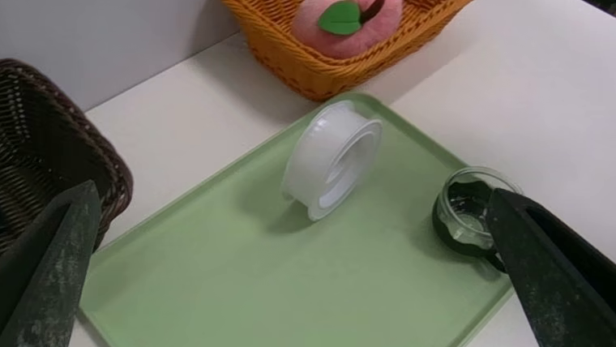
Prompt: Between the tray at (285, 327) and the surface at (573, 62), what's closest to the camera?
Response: tray at (285, 327)

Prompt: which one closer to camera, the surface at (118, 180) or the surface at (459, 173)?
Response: surface at (118, 180)

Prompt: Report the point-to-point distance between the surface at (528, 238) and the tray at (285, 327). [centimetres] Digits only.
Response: 35

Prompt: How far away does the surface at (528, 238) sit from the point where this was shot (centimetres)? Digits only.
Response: 11

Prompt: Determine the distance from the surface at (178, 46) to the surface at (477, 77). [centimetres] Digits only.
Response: 36

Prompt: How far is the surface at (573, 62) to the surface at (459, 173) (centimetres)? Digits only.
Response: 32

